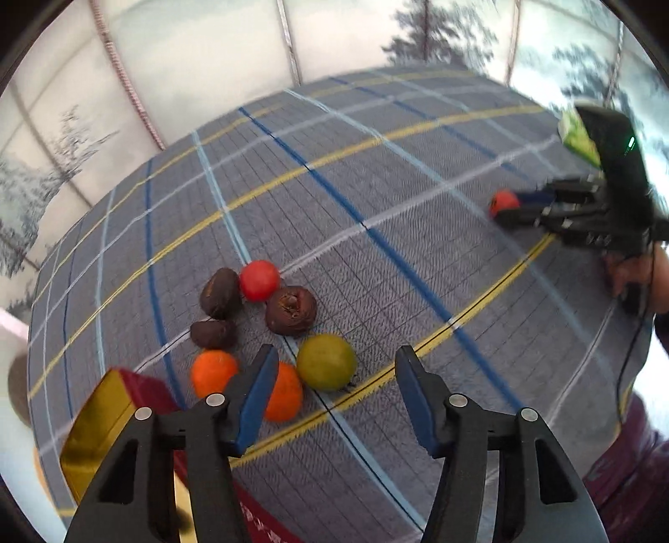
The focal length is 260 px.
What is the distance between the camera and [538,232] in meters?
0.197

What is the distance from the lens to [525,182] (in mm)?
230

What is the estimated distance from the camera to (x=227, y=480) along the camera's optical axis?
1.72 inches

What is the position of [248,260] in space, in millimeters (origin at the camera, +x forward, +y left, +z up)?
(214, 75, 19)

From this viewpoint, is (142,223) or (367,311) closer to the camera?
(367,311)

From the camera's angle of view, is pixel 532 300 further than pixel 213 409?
Yes

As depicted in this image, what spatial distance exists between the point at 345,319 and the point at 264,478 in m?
0.129

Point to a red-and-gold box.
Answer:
(109, 401)

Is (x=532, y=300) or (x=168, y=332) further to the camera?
(x=168, y=332)

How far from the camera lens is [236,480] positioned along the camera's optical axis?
0.429 feet

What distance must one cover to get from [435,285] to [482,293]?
4.0 cm

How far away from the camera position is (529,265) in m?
0.182

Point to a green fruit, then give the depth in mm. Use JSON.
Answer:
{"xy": [326, 361], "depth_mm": 137}

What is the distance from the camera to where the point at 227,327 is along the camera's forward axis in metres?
0.163

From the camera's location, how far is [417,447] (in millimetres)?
133

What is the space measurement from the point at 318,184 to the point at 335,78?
383mm

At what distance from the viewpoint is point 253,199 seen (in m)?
0.252

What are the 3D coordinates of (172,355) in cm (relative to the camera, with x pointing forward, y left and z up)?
(17.9, 13.7, -6.1)

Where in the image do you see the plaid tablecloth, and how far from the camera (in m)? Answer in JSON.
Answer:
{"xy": [376, 176], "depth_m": 0.248}

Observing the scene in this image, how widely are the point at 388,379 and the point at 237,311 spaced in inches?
4.85

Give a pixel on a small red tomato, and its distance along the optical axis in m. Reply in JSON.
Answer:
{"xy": [259, 280], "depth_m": 0.176}
